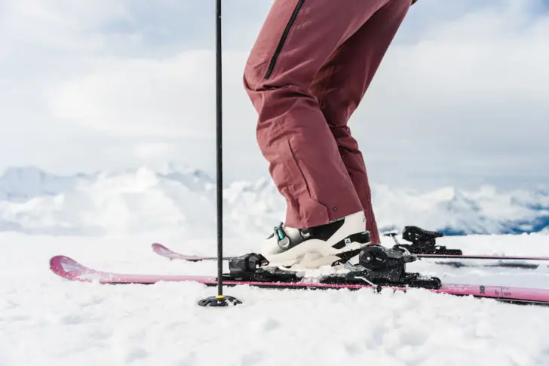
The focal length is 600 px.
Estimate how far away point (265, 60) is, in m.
1.398
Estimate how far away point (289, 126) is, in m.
1.385
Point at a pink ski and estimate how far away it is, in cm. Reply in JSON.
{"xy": [180, 256], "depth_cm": 208.7}
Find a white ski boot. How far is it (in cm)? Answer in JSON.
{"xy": [317, 244], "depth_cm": 142.7}
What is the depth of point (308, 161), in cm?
138.7
